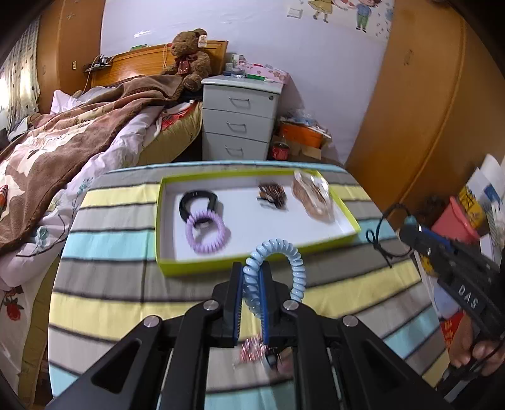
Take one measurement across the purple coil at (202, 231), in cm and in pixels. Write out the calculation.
Real span ~ 5.1 cm
Edge pixels: (186, 231), (226, 231)
Span in pixels = 226 - 186 = 40 px
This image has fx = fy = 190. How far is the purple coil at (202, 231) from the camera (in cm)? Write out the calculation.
Distance = focal length * real span / span in pixels = 190 * 5.1 / 40 = 24.2 cm
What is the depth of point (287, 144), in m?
1.131
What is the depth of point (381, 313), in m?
0.199
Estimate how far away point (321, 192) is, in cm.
30.3
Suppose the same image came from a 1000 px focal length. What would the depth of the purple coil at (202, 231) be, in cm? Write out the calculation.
Distance = focal length * real span / span in pixels = 1000 * 5.1 / 40 = 127.5 cm
